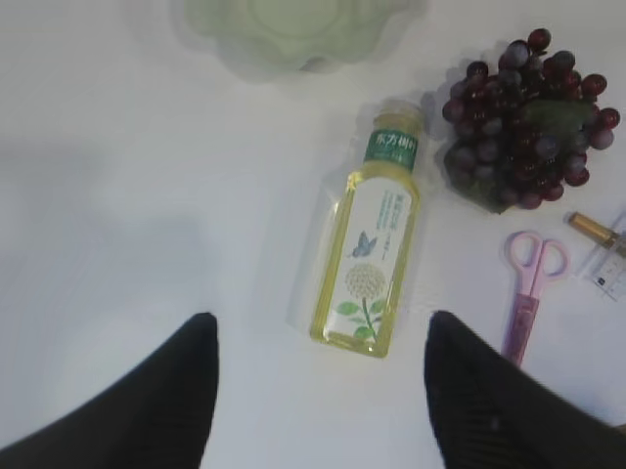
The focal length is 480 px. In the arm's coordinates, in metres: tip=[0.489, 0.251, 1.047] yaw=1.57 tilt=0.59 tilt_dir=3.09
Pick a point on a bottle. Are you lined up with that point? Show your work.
Bottle: at (379, 205)
Spot straight below the gripper: (305, 331)
Offset right in the picture: about 0.053 m
Offset up in the picture: about 0.093 m
Picture right, in the arm's axes = (cos(yaw), sin(yaw)) = (cos(1.57), sin(1.57)) = (0.001, 1.000)
Picture up, in the arm's axes = (-sin(yaw), cos(yaw)) = (-1.000, 0.001)
Move = offset right * picture right + offset up * picture up = 0.053 * (0.001, 1.000) + 0.093 * (-1.000, 0.001) = (-0.093, 0.053) m
Target = tip + move = (0.489, 0.251) + (-0.093, 0.053) = (0.396, 0.304) m
Distance to move = sqrt((-0.093)^2 + 0.053^2) = 0.107 m
Lined up (within 0.02 m)? 0.107 >= 0.02, so no
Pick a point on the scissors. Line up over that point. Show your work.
Scissors: at (533, 276)
Spot straight below the gripper: (305, 331)
Offset right in the picture: about 0.194 m
Offset up in the picture: about 0.048 m
Picture right, in the arm's axes = (cos(yaw), sin(yaw)) = (cos(1.57), sin(1.57)) = (0.001, 1.000)
Picture up, in the arm's axes = (-sin(yaw), cos(yaw)) = (-1.000, 0.001)
Move = offset right * picture right + offset up * picture up = 0.194 * (0.001, 1.000) + 0.048 * (-1.000, 0.001) = (-0.048, 0.194) m
Target = tip + move = (0.489, 0.251) + (-0.048, 0.194) = (0.441, 0.445) m
Distance to move = sqrt((-0.048)^2 + 0.194^2) = 0.200 m
Already lined up (within 0.02 m)? 0.200 >= 0.02, so no
